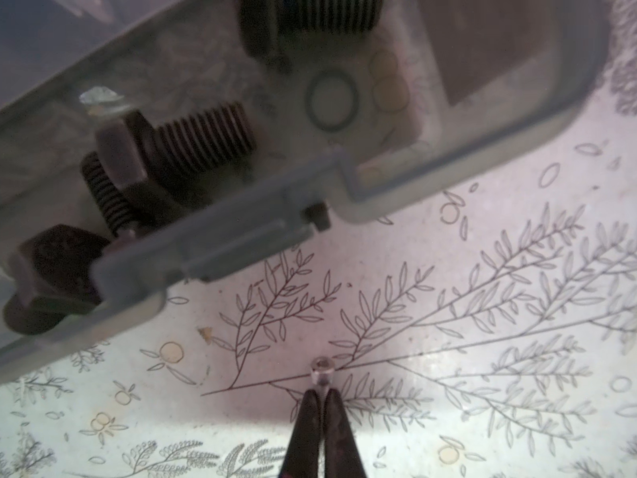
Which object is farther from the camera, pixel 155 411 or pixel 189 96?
pixel 155 411

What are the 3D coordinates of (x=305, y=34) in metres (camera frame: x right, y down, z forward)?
(-0.003, -0.052, 0.075)

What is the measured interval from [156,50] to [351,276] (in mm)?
81

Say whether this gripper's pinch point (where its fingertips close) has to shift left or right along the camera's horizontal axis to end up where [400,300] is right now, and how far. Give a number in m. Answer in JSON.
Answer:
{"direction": "right", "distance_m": 0.024}

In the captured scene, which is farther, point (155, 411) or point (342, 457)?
point (155, 411)

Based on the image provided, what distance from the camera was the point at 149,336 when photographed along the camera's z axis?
9.3cm

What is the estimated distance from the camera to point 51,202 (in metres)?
0.085

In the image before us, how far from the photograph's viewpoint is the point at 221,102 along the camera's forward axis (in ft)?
0.254

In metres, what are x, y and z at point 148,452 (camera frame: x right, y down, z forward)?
(-0.064, 0.076, 0.101)

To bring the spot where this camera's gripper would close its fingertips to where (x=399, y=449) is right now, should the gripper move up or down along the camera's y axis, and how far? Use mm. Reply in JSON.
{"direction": "down", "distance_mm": 18}

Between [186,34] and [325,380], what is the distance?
10.5 cm

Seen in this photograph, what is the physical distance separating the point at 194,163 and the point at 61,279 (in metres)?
0.045

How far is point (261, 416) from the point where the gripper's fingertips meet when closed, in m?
0.024

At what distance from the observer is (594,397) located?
0.086m

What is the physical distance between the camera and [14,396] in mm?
100

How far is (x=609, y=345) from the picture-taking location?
83 millimetres

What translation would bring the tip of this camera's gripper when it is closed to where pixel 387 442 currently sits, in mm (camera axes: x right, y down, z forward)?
(23, 15, 0)

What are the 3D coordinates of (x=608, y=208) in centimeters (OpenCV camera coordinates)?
(8.6, -0.8, 7.7)

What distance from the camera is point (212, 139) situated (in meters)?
0.070

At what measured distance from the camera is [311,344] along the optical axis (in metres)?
0.090

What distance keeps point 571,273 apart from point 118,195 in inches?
5.22

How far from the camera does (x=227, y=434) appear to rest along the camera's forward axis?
97 millimetres

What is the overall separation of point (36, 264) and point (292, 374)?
0.250ft

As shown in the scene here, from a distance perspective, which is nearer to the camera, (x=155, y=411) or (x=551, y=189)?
(x=551, y=189)
